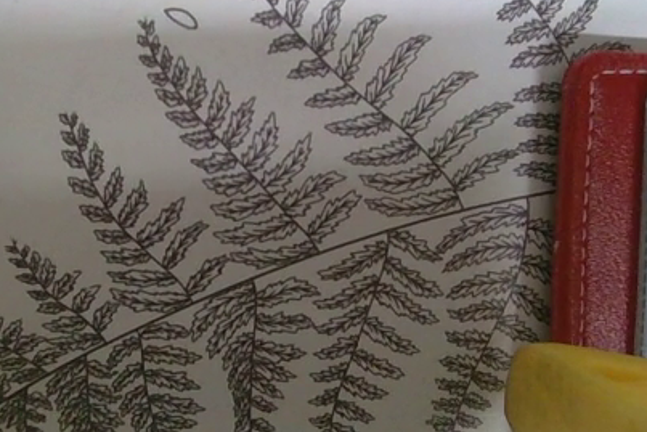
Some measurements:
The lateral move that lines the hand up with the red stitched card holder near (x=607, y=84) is 2.2 in to the right.
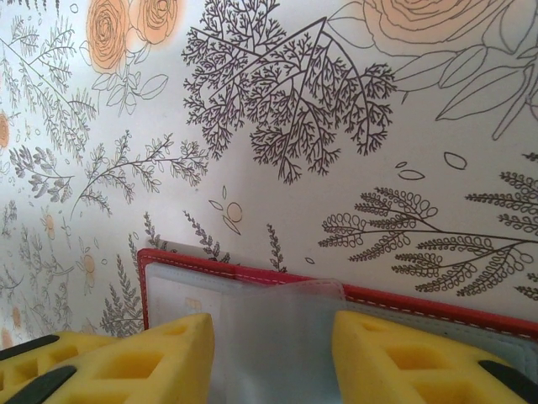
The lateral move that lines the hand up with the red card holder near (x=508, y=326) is 2.0 in to the right.
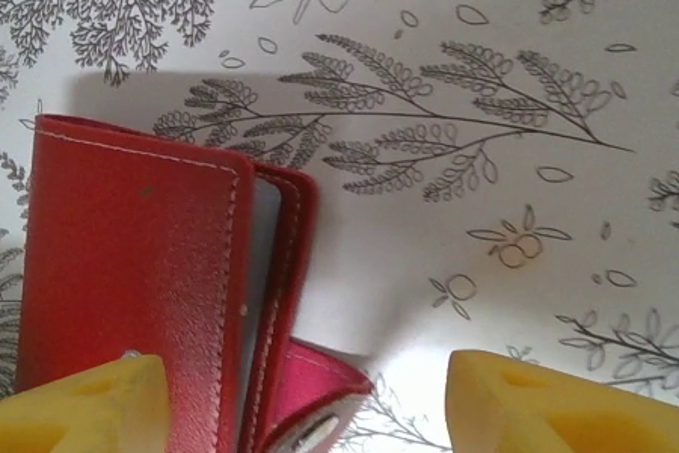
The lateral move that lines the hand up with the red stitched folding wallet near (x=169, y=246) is 1.1 in to the left.
